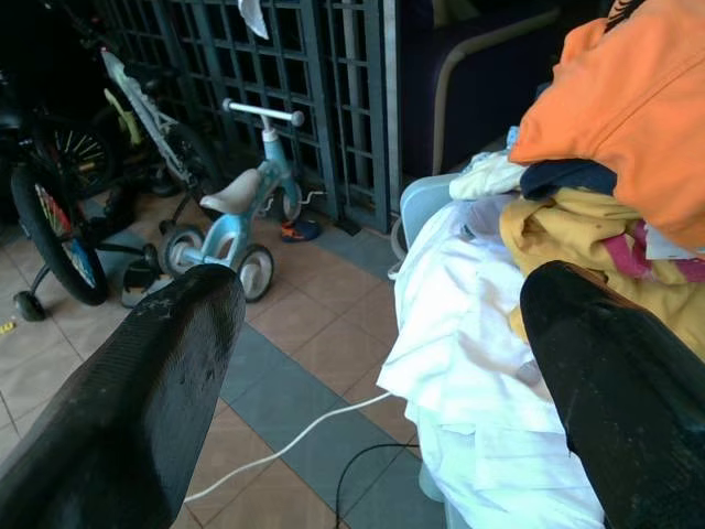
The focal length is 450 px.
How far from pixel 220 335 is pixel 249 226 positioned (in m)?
1.283

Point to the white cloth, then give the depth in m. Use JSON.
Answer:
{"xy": [469, 363], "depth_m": 0.315}

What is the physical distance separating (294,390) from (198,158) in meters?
0.840

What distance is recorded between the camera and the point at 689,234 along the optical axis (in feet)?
0.765

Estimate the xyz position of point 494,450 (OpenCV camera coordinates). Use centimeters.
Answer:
(8.6, 11.7, 27.8)

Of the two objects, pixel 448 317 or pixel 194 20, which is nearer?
pixel 448 317

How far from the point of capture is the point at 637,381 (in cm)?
6.4

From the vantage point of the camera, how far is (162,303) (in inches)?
2.93

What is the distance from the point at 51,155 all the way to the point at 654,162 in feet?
5.097

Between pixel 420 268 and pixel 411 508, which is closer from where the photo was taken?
pixel 420 268

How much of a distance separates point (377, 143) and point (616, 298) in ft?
4.184

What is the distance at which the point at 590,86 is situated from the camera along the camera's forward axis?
0.284 metres

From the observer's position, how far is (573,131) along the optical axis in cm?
27.8

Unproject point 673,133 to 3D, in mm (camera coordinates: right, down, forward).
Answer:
(172, -69, 242)

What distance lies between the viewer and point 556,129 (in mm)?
285

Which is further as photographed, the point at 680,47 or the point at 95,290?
the point at 95,290

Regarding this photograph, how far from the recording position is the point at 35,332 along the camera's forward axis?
4.205ft

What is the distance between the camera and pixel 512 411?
0.282 metres
